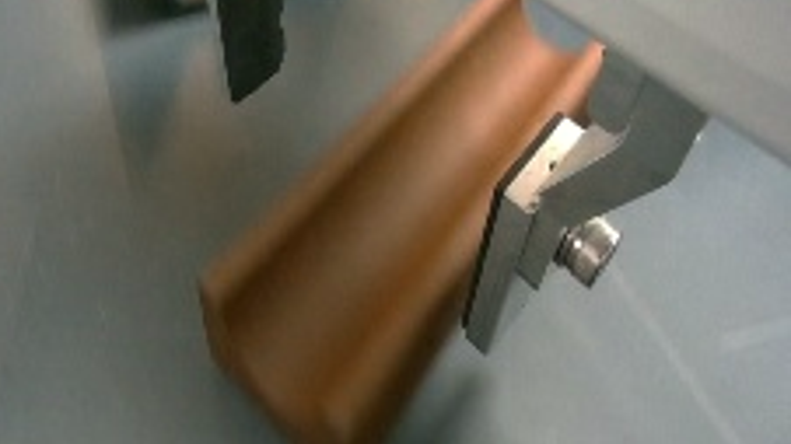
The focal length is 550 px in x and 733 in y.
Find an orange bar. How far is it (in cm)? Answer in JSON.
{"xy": [334, 305], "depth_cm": 14.1}
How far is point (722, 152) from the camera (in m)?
0.202
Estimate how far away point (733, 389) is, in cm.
15.4
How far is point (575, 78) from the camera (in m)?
0.188
